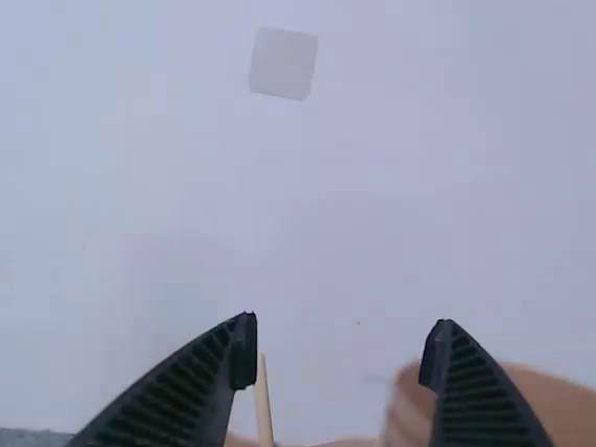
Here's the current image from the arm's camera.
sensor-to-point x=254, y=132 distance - 43 cm
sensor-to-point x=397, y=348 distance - 45 cm
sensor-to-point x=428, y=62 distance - 43 cm
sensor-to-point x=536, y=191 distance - 43 cm
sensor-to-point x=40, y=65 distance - 42 cm
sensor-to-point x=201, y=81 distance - 43 cm
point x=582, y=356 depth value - 45 cm
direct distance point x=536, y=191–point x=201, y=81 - 32 cm
